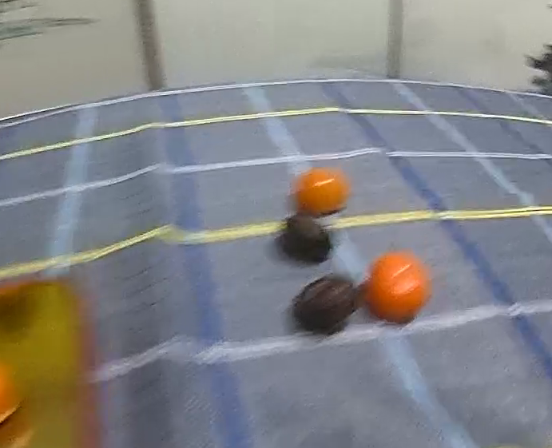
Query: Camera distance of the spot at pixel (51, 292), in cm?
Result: I'd say 24.6 cm.
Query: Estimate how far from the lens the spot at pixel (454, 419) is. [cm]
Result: Depth: 23.6 cm.
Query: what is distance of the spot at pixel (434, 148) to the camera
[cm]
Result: 50.0 cm or so.
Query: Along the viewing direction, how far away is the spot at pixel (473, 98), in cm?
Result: It's 65.8 cm away.
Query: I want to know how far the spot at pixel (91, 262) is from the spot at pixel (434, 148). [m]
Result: It comes to 0.362 m.
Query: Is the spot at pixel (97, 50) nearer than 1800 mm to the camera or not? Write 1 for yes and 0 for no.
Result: 1
